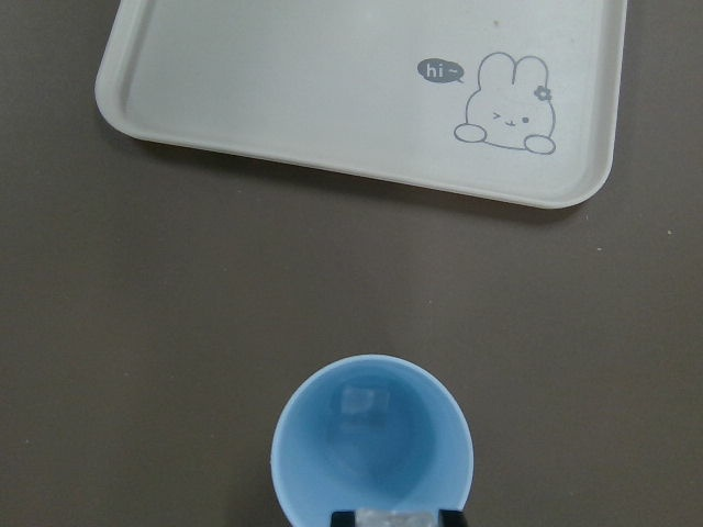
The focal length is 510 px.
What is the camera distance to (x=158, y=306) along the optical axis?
0.29 metres

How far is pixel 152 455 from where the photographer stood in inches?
10.81

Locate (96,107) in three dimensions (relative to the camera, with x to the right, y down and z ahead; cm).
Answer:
(-16.0, -9.7, 31.6)

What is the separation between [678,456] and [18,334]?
0.37 m

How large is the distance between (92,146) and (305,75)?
138mm

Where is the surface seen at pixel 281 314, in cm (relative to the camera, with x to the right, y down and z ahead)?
(-4.0, 3.0, 28.8)

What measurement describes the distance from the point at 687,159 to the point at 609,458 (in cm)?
17.8

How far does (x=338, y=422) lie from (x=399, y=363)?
3.18 inches

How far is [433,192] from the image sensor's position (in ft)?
0.98

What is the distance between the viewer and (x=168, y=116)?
0.31 meters

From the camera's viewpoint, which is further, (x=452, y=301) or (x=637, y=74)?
(x=637, y=74)

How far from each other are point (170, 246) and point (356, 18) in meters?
0.18

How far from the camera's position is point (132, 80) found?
31.8 centimetres

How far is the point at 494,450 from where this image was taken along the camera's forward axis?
27.0 centimetres

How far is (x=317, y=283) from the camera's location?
290 millimetres

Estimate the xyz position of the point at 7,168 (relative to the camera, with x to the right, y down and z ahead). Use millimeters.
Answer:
(-212, -57, 310)

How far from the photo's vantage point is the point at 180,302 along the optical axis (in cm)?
29.1

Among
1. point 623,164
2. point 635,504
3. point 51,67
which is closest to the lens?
point 635,504

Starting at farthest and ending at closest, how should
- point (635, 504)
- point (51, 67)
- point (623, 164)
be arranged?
point (51, 67) → point (623, 164) → point (635, 504)

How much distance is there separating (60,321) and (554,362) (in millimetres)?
278

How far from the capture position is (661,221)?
0.955ft

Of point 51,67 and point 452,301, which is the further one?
point 51,67

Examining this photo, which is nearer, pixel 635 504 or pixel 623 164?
pixel 635 504
